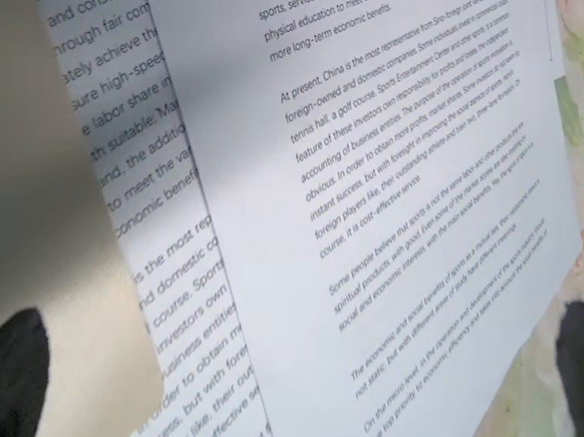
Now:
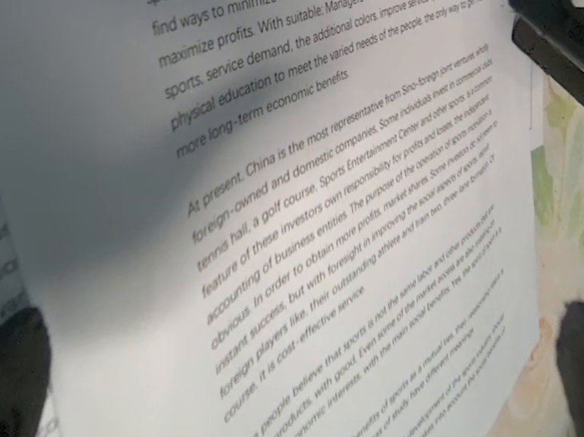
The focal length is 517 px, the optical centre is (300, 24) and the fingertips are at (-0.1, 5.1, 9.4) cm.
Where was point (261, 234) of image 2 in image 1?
[339, 125]
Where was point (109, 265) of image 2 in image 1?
[236, 130]
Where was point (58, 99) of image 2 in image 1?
[197, 18]
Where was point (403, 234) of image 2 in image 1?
[447, 137]
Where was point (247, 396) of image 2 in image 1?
[337, 244]
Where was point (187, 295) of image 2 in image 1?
[285, 157]
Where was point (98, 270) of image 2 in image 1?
[229, 132]
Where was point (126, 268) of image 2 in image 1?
[243, 132]
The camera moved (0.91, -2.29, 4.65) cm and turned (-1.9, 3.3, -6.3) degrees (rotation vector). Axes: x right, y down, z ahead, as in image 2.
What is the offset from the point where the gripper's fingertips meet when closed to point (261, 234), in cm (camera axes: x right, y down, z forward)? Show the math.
Match in image 1: (339, 125)
Lens distortion: small
With the camera's turn undone = (339, 125) rotated by (1.9, -3.3, 6.3) degrees = (299, 109)
Parallax in y = 109 - 234 = -125 px
Pixels from centre = 109 - 24 = 85 px
Depth = (focal length * move down - pixels from centre * move ahead) / parallax = (517 * (-2.29) - 85 * 4.65) / (-125) = (-1183.93 - 395.25) / (-125) = -1579.18 / (-125) = 12.6 cm
Right of the camera: about -0.9 cm
Down from the camera: about 4.7 cm
From the fingertips = (right, down, depth) - fingertips = (-0.9, 4.7, 12.6) - (-0.1, 5.1, 9.4) = (-0.8, -0.4, 3.2) cm
Would the fingertips close on that exact spot? no
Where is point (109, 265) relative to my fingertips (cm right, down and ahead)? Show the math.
Match in image 1: (236, 130)
Lens distortion: small
With the camera's turn undone = (236, 130) rotated by (1.9, -3.3, 6.3) degrees = (196, 104)
Parallax in y = 104 - 265 = -161 px
Pixels from centre = 104 - 24 = 80 px
Depth = (focal length * move down - pixels from centre * move ahead) / parallax = (517 * (-2.29) - 80 * 4.65) / (-161) = (-1183.93 - 372) / (-161) = -1555.93 / (-161) = 9.7 cm
Right of the camera: about -3.5 cm
Down from the camera: about 4.2 cm
From the fingertips = (right, down, depth) - fingertips = (-3.5, 4.2, 9.7) - (-0.1, 5.1, 9.4) = (-3.4, -0.9, 0.3) cm
Would the fingertips close on that exact spot? maybe
